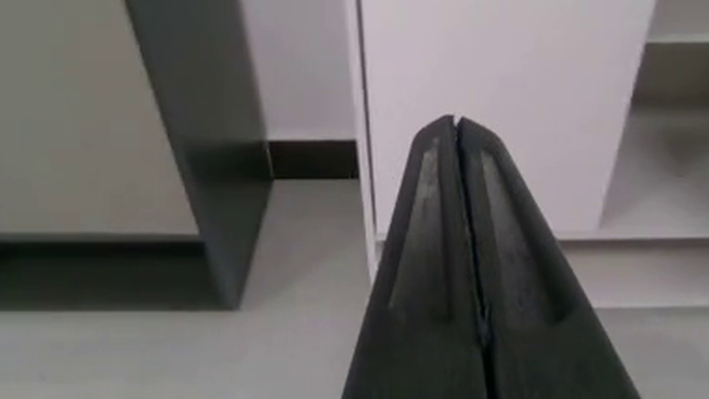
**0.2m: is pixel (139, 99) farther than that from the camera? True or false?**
True.

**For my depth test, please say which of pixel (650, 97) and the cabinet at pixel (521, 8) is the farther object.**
Pixel (650, 97).

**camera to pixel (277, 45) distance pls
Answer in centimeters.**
66.1cm.

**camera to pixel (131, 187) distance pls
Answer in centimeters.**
52.3cm.

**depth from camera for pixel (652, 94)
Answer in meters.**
0.635m.

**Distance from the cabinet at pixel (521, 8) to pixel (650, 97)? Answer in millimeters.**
321mm.

